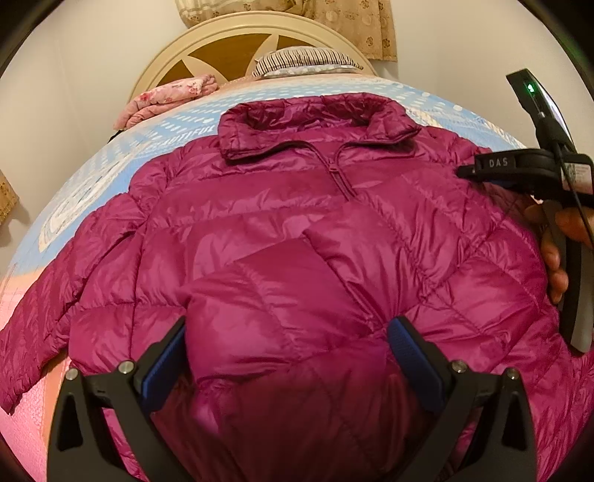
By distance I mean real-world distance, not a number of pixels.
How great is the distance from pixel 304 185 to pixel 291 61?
50.27 inches

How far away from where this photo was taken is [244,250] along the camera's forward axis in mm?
130

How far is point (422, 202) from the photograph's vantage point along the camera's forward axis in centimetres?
13.6

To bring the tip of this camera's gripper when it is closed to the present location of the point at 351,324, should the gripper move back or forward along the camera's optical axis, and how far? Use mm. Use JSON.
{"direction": "back", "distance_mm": 37}

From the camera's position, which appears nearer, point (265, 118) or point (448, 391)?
point (448, 391)

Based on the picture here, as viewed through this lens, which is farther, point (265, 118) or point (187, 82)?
point (187, 82)

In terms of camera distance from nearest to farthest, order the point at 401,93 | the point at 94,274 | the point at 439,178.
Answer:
the point at 94,274 → the point at 439,178 → the point at 401,93

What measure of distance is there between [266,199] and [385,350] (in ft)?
0.414

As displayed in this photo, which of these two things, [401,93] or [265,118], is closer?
[265,118]

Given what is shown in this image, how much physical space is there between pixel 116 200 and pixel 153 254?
0.125 m

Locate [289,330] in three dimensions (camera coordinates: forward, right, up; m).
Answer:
(0.088, 0.000, -0.031)

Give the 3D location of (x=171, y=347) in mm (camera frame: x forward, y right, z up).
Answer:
(79, -49, -39)

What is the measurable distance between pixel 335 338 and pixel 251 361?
0.116 ft

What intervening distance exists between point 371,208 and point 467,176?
123 mm

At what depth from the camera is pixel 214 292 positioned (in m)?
0.100

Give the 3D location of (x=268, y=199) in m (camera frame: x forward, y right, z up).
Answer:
(0.162, -0.016, 0.039)

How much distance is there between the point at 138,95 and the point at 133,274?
1256mm

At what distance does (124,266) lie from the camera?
13.2 cm

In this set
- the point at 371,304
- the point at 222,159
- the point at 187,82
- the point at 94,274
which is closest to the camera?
the point at 371,304

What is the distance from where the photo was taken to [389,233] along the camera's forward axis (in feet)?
0.398

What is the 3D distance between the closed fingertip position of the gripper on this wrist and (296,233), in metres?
0.047

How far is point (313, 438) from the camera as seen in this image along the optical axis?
0.200ft

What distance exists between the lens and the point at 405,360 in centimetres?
7.8

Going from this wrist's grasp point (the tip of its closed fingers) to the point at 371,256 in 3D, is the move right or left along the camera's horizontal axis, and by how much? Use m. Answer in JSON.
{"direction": "right", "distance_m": 0.042}

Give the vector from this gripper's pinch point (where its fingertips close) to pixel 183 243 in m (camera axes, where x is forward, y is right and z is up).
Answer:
(0.010, -0.071, 0.040)

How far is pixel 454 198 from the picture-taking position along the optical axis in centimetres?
14.1

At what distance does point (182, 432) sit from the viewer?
0.215ft
